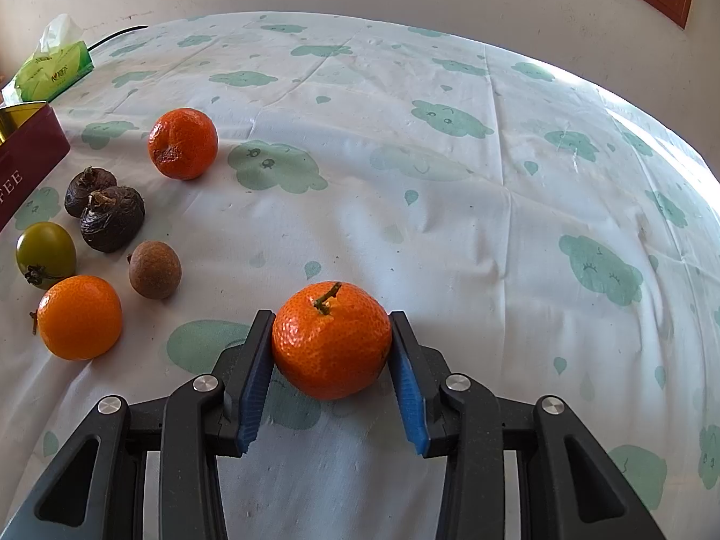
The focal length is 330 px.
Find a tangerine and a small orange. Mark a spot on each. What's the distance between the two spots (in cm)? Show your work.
Tangerine: at (80, 316), depth ≈ 9.8 cm
Small orange: at (330, 331), depth ≈ 9.3 cm
Gap in the image plane ≈ 9.7 cm
Depth gap = 9.8 - 9.3 = 0.5 cm
Straight-line distance = √(gap in the image plane² + depth gap²) = √(9.7² + 0.5²) = 9.7 cm
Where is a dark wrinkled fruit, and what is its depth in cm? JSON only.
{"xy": [112, 217], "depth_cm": 13.9}
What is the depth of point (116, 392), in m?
0.105
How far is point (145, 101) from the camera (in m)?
0.259
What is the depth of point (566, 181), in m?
0.190
